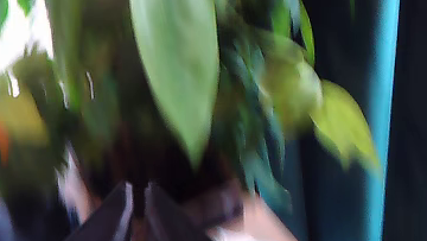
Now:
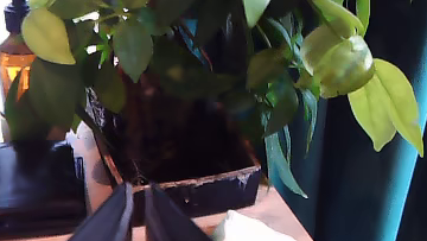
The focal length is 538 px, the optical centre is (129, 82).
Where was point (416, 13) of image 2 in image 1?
[363, 4]
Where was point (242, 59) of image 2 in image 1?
hidden
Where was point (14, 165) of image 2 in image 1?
[11, 227]
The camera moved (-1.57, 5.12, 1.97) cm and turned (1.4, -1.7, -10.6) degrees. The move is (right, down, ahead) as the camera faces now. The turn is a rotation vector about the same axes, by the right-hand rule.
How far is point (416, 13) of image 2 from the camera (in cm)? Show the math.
Same point in image 1: (363, 4)
Lens distortion: small
With the camera's turn undone = (363, 4) rotated by (-1.4, 1.7, 10.6) degrees = (391, 63)
Parallax in y = 63 - 13 = 50 px
Pixels from centre = 63 - 82 = -19 px
Depth = (focal length * move down - pixels from centre * move ahead) / parallax = (538 * 5.12 - (-19) * 1.97) / 50 = (2754.56 - (-37.43)) / 50 = 2791.99 / 50 = 55.8 cm
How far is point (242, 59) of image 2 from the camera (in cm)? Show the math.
Same point in image 1: hidden, so can't triangulate
Depth: about 45.7 cm
